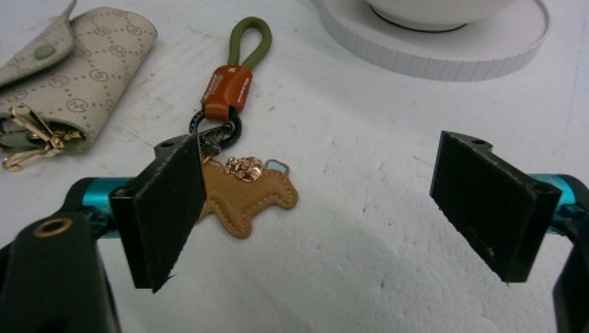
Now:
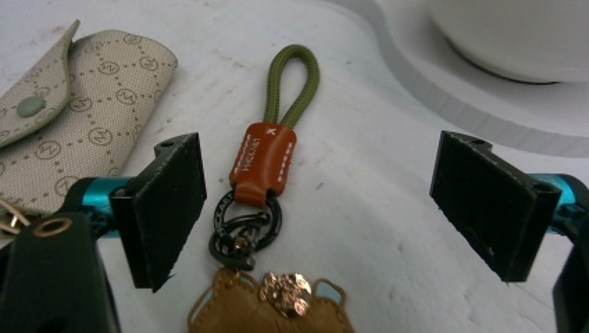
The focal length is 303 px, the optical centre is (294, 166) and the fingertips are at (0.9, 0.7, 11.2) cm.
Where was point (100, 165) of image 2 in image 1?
[99, 95]
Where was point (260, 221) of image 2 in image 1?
[225, 128]
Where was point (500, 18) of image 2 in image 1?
out of view
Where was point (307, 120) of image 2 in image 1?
[262, 68]
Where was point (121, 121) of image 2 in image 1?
[114, 67]
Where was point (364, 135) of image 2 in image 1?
[307, 75]
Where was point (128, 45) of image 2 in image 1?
[116, 16]
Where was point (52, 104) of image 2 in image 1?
[60, 50]
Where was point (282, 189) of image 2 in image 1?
[242, 107]
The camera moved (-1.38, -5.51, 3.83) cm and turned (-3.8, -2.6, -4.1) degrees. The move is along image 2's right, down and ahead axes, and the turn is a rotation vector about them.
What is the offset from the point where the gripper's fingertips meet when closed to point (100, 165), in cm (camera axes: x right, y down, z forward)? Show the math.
Match in image 1: (99, 95)
Lens distortion: small
Corrected for the turn = (99, 95) rotated by (3.8, 2.6, 4.1) degrees = (121, 62)
Parallax in y = 62 - 165 = -103 px
Pixels from centre = 62 - 166 = -104 px
Depth = (focal length * move down - pixels from centre * move ahead) / parallax = (303 * (-5.51) - (-104) * 3.83) / (-103) = (-1669.53 - (-398.32)) / (-103) = -1271.21 / (-103) = 12.3 cm
Right of the camera = (x - centre x) * depth / focal length = (100 - 294) * 12.3 / 303 = -7.9 cm
Down from the camera = (y - centre y) * depth / focal length = (165 - 166) * 12.3 / 303 = 0.0 cm
From the fingertips = (right, down, depth) - fingertips = (-7.9, 0.0, 12.3) - (0.9, 0.7, 11.2) = (-8.8, -0.7, 1.1) cm
If I closed now, would that point be between the fingertips? no
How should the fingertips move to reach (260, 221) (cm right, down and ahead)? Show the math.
Match in image 1: (225, 128)
Lens distortion: small
Corrected for the turn = (225, 128) rotated by (3.8, 2.6, 4.1) degrees = (242, 103)
Parallax in y = 103 - 221 = -118 px
Pixels from centre = 103 - 166 = -63 px
Depth = (focal length * move down - pixels from centre * move ahead) / parallax = (303 * (-5.51) - (-63) * 3.83) / (-118) = (-1669.53 - (-241.29)) / (-118) = -1428.24 / (-118) = 12.1 cm
Right of the camera = (x - centre x) * depth / focal length = (260 - 294) * 12.1 / 303 = -1.4 cm
Down from the camera = (y - centre y) * depth / focal length = (221 - 166) * 12.1 / 303 = 2.2 cm
From the fingertips = (right, down, depth) - fingertips = (-1.4, 2.2, 12.1) - (0.9, 0.7, 11.2) = (-2.3, 1.5, 0.9) cm
If I closed now, would that point be between the fingertips? maybe
